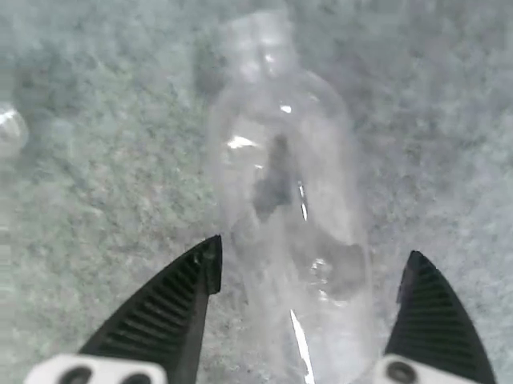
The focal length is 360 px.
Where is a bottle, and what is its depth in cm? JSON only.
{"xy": [282, 142], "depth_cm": 12.6}
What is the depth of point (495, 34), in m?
0.11
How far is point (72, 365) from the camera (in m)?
0.07
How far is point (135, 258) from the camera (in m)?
0.14
